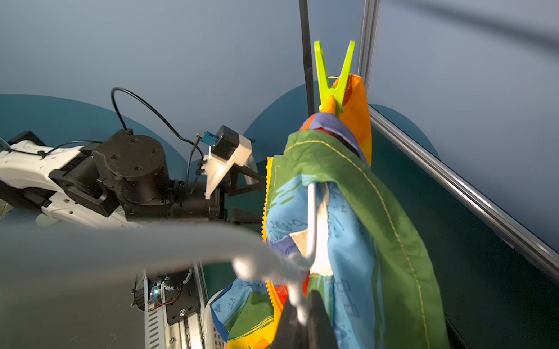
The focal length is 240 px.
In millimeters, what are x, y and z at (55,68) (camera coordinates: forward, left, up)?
(579, 500, 222)

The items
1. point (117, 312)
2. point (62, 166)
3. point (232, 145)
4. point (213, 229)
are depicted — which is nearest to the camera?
point (213, 229)

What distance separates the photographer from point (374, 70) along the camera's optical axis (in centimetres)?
85.4

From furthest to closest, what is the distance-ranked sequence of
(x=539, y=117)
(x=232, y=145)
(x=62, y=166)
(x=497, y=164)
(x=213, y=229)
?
(x=497, y=164), (x=539, y=117), (x=62, y=166), (x=232, y=145), (x=213, y=229)

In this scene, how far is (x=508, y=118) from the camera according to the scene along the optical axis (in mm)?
497

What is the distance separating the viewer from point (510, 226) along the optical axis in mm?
550

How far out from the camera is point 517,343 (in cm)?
45.4

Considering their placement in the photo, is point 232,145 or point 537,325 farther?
point 537,325

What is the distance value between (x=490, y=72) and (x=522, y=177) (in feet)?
0.77

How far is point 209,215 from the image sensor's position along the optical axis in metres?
0.35

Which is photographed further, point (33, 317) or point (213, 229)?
point (33, 317)

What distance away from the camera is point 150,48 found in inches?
24.10

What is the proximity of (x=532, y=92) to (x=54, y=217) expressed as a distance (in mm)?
916

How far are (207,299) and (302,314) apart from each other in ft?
1.98

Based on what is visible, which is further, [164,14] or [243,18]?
[243,18]

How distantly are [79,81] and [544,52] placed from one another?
3.205ft

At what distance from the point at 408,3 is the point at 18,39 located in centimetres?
91.1

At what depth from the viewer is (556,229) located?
0.48 metres

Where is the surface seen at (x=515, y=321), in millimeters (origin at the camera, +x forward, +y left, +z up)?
(477, -500, -289)

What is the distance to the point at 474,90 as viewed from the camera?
0.55m

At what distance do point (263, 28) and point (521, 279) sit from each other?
34.25 inches

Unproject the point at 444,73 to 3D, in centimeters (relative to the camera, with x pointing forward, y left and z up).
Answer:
(60.1, -43.6, 24.9)

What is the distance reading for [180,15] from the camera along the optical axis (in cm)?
59.3
